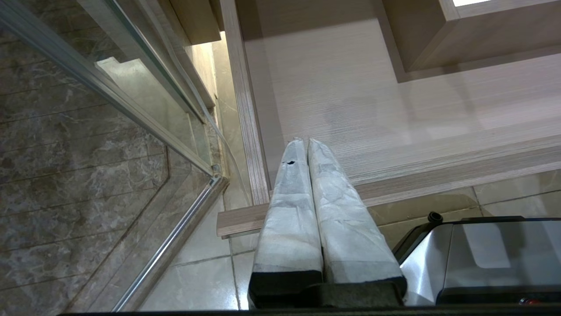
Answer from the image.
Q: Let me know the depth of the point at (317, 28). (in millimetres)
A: Around 463 mm.
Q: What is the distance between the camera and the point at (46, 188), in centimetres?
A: Around 63.1 cm.
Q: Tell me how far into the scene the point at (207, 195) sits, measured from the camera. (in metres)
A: Around 0.609 m.
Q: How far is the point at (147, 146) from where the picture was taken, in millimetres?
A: Around 659 mm.
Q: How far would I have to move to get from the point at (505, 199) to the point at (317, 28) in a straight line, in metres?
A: Around 0.576 m.
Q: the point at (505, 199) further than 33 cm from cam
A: Yes.
